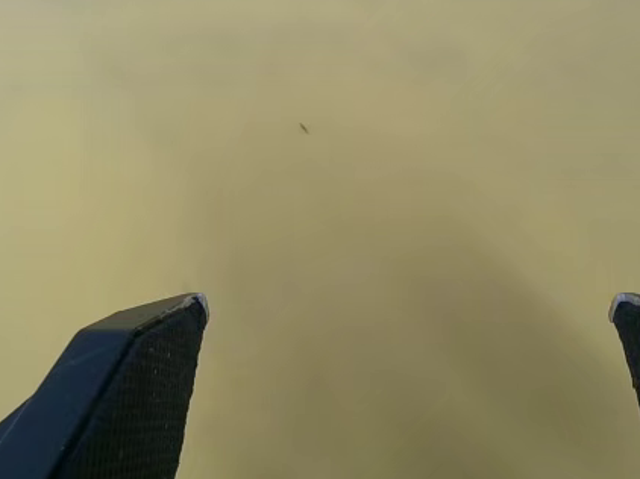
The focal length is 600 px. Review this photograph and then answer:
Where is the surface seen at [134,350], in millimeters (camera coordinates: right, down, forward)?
(-23, 14, 73)

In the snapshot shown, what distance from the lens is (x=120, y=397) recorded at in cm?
6.8

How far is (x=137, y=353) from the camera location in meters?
0.074

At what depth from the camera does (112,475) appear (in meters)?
0.067

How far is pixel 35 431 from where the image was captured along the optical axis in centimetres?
6.1

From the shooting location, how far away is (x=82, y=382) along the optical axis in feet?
0.219

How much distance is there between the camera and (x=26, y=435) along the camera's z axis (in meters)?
0.061

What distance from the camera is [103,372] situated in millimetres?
68

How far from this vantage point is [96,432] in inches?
2.47

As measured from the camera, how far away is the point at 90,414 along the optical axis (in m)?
0.062
